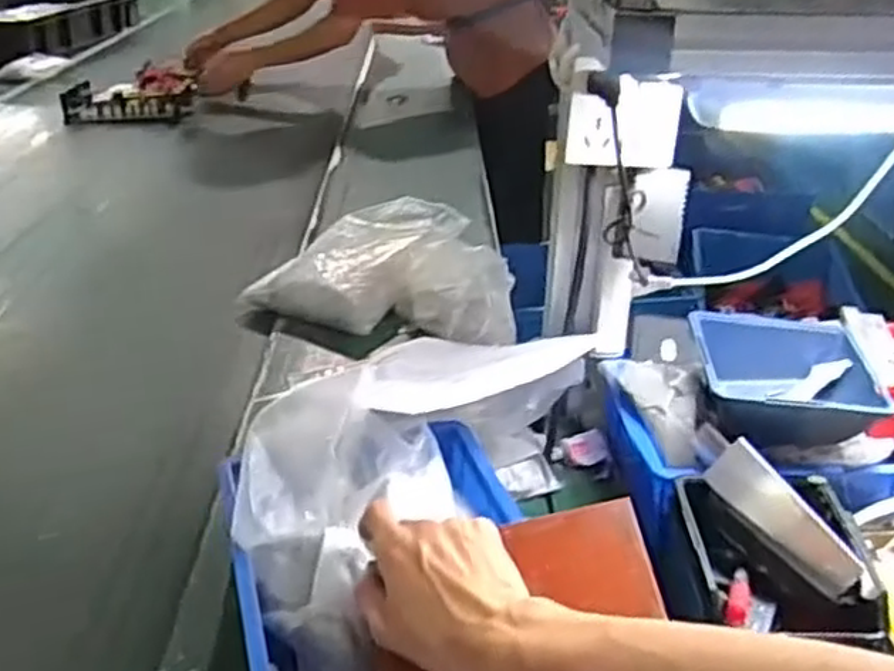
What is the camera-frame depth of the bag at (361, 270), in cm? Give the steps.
Edges: (238, 302), (515, 320)
Real span across the line of sight ≈ 35.9 cm
Span in pixels = √((515 − 238)² + (320 − 302)²) = 278 px
Focal length ≈ 870 px
Depth = focal length × real span ÷ span in pixels = 870 × 35.9 ÷ 278 = 112.3 cm
